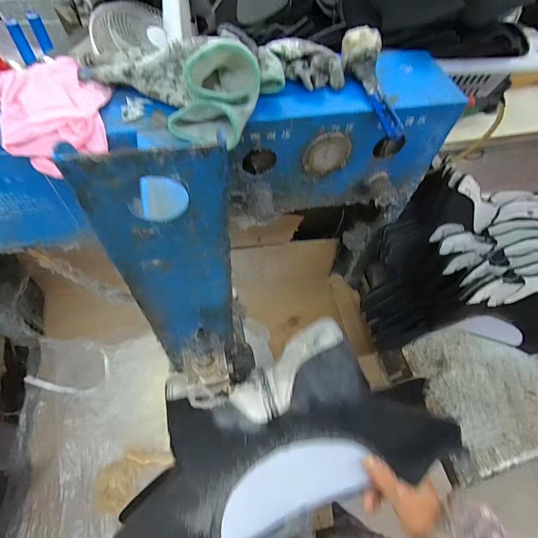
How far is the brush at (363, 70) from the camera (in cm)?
37.0
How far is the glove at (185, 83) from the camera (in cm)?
32.1
